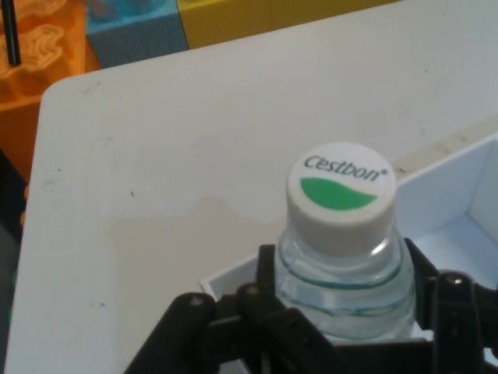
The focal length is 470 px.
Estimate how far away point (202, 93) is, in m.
0.467
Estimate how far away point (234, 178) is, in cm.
39.1
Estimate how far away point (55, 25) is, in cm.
74.1
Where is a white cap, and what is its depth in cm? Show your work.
Location: (339, 195)
Opposite edges: (341, 142), (341, 255)
Size in pixels = 255 - 142 = 113 px
Actual size ≈ 3.6 cm
Depth = focal length · actual size / size in pixels = 470 · 3.6 / 113 = 15.0 cm
